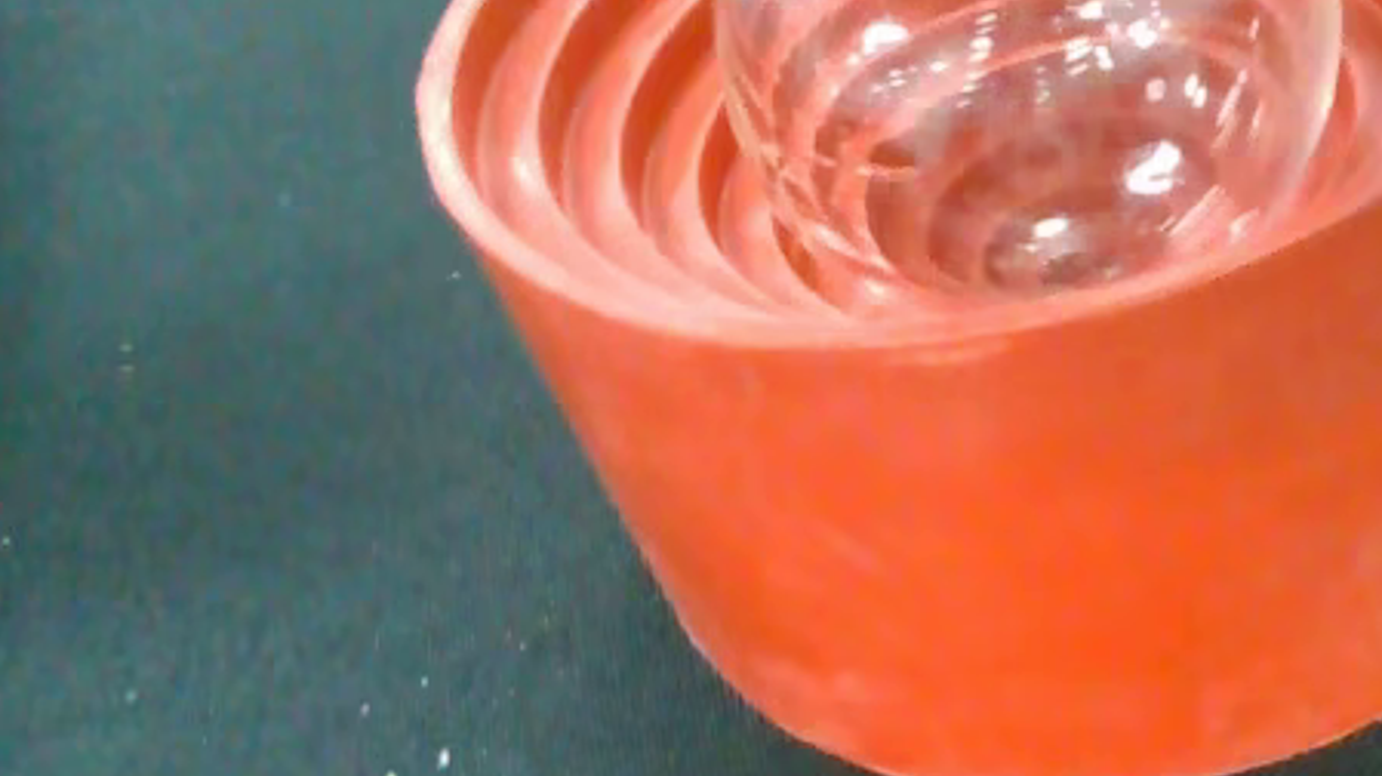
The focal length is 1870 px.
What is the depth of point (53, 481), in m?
0.211
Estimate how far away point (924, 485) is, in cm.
12.5
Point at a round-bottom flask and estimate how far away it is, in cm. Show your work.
Pixel: (1026, 103)
Edge pixels: (724, 69), (1337, 69)
Apparent span = 1337 − 724 = 613 px
Real span ≈ 4.8 cm
Depth = focal length × real span ÷ apparent span = 1870 × 4.8 ÷ 613 = 14.6 cm
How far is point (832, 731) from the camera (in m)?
0.154
